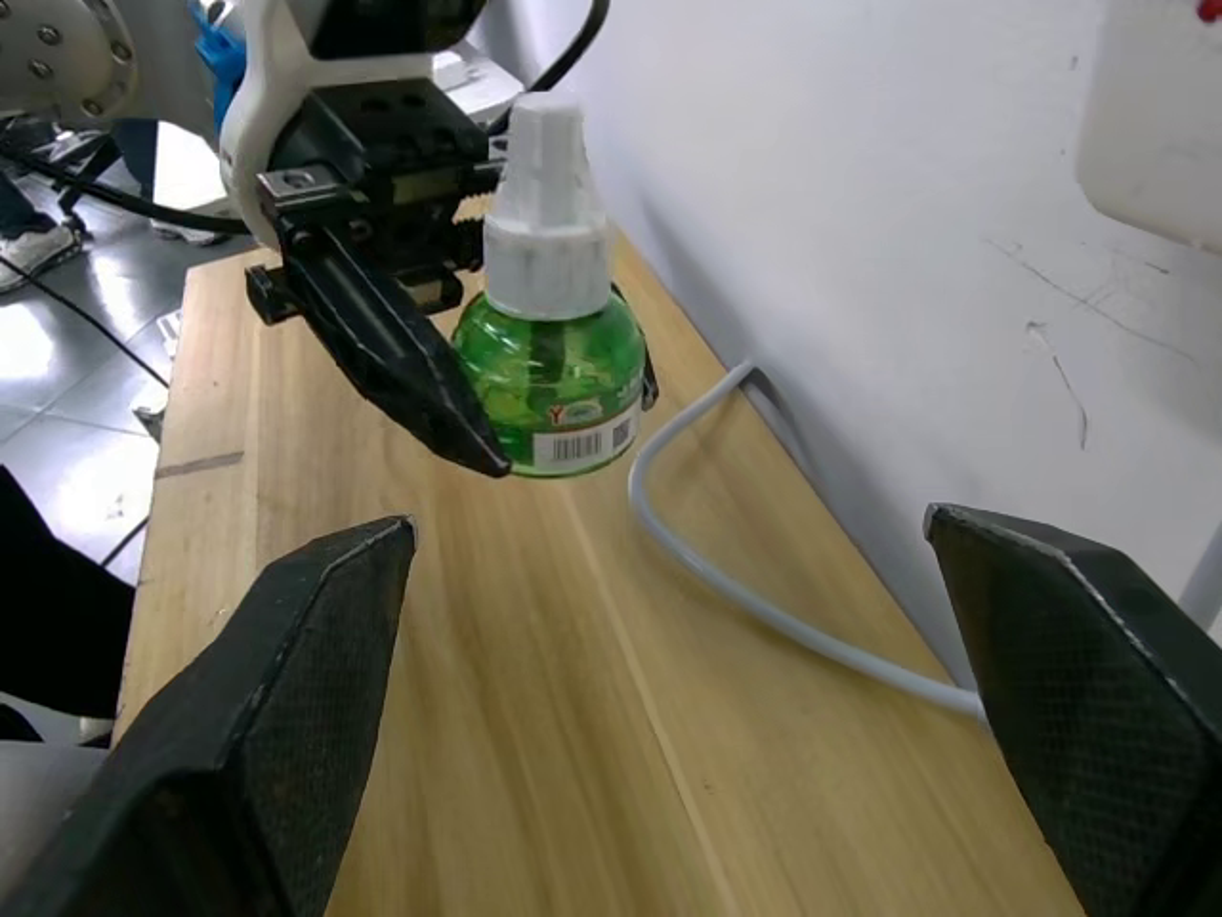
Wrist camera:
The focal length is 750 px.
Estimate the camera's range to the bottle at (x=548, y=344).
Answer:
about 15.6 centimeters
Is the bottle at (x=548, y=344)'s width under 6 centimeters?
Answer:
yep
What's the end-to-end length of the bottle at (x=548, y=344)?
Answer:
about 6.4 centimeters
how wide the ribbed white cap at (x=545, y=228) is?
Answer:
about 2.1 centimeters
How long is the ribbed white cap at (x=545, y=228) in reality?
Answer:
about 4.2 centimeters
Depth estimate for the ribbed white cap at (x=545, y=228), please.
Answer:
about 14.6 centimeters
